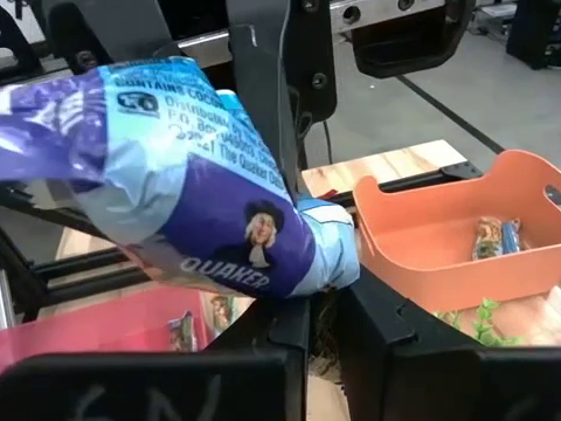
### Quick one: depth of the spot at pixel <504, 229>? A rough figure will do.
About 21 inches.

### Tell me the distance from the viewpoint to the spot at pixel <361, 289>. A rough figure will do.
About 3 inches.

### which of the spot at pixel <6, 326> and the bar at <200, 186> does the camera see from farther away
The spot at pixel <6, 326>.

